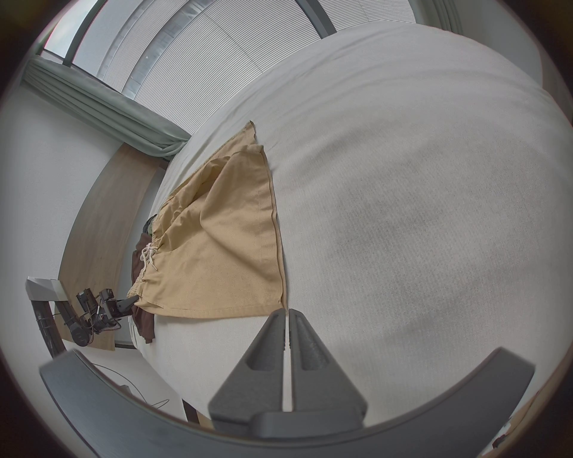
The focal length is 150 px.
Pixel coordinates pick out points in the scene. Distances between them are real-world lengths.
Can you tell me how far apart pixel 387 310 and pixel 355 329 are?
3.1cm

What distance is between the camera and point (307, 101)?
0.25 metres

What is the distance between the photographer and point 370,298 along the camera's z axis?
0.360ft

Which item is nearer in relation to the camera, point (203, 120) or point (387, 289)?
point (387, 289)

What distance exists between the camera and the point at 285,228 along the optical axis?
0.589ft

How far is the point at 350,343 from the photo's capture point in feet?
0.34

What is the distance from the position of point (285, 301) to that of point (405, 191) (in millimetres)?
156

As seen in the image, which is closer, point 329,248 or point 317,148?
point 329,248

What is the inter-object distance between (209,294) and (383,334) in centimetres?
23.0

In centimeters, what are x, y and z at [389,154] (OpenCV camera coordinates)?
(10.8, -7.8, 13.3)

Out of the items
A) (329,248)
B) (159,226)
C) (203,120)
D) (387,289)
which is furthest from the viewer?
(203,120)

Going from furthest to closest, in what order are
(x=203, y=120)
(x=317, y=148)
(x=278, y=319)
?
(x=203, y=120), (x=317, y=148), (x=278, y=319)

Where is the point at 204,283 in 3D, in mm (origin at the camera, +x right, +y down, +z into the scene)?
(-133, 87, 226)

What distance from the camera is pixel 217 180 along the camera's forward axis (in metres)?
0.24

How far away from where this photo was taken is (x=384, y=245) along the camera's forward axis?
0.12 metres

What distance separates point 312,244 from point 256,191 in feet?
0.39

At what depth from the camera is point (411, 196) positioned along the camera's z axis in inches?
4.41

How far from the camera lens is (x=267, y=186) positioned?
216 mm

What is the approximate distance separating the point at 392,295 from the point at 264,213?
167 mm

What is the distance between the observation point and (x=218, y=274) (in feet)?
0.71

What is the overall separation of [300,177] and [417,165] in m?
0.13

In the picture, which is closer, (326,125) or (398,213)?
(398,213)

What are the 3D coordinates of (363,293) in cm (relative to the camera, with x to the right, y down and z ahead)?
(6.4, 5.2, 11.4)
